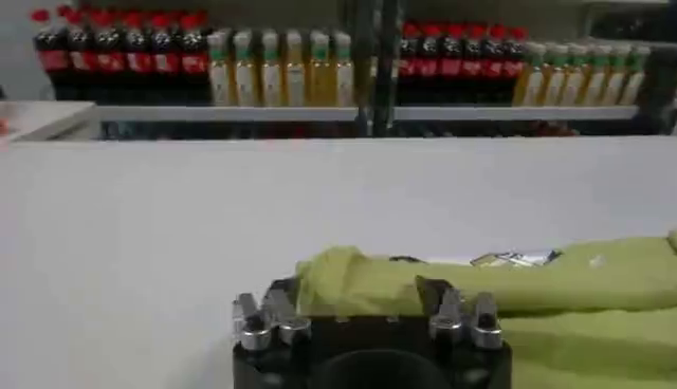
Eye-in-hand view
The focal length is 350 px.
**Question:** Checking: how far is the lime yellow-green cotton T-shirt at (550, 285) from my camera right now in inches? Tell me briefly.
**Answer:** Its depth is about 9.8 inches.

**Question:** How distant is the spot at (180, 275) from the spot at (264, 109) in inches? Tell me briefly.
**Answer:** approx 32.2 inches

**Question:** The spot at (180, 275) is less than 25 inches from camera, true?
**Answer:** Yep

**Question:** Give me the range from the camera to the spot at (264, 109). In inches, please. Tell me briefly.
**Answer:** The spot at (264, 109) sits about 39.9 inches away.

